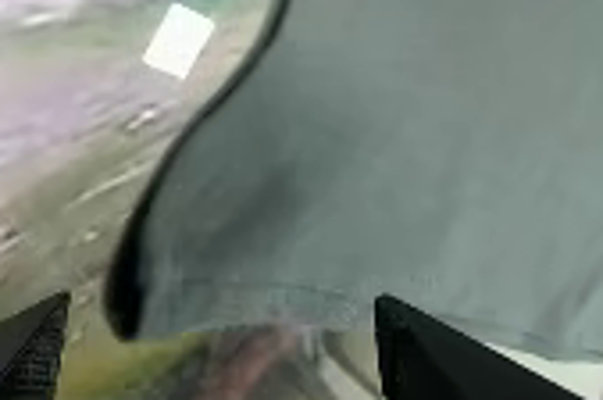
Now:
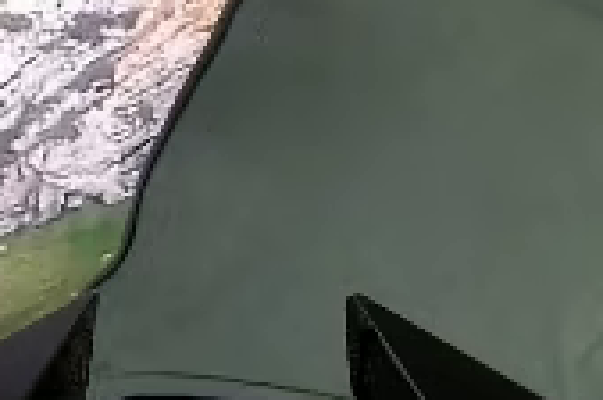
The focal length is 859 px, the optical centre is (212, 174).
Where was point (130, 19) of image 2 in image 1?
moved
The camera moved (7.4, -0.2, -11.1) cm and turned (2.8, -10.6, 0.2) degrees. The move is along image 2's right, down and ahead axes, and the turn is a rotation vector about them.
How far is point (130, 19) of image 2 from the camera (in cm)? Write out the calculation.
Same point in image 1: it moved, so can't triangulate
Depth by eye ≈ 27.0 cm
